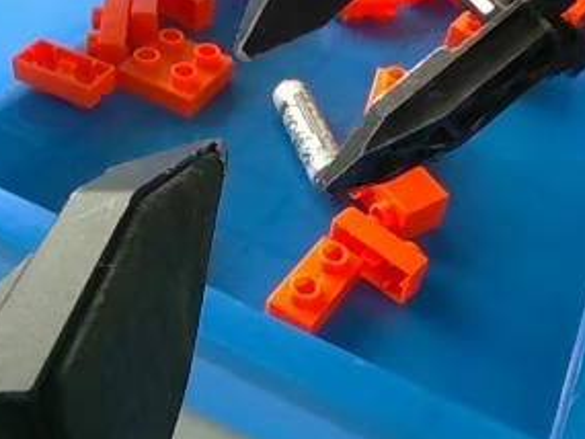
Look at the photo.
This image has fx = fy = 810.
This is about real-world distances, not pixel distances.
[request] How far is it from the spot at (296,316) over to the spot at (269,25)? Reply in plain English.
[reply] They're about 0.101 m apart.
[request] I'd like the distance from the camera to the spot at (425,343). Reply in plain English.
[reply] Depth: 0.233 m.
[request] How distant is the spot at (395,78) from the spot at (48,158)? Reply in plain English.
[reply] Around 0.116 m.
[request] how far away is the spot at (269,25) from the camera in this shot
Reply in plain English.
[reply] It's 0.269 m away.
